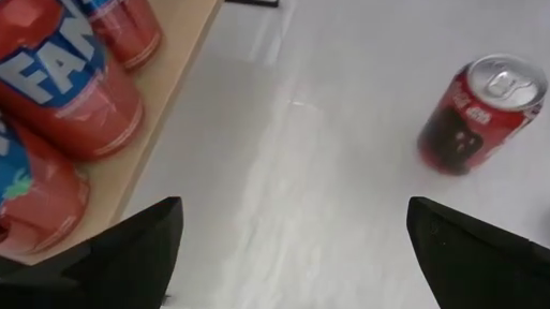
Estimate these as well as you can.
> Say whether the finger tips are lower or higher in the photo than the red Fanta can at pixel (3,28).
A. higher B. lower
B.
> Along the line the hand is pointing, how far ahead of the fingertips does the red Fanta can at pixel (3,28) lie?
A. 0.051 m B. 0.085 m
A.
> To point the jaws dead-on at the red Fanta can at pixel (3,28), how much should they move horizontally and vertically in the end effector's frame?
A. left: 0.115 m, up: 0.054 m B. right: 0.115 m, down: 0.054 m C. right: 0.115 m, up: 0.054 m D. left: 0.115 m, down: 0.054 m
A.
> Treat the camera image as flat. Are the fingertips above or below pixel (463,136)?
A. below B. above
A.
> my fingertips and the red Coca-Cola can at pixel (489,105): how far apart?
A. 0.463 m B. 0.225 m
B.
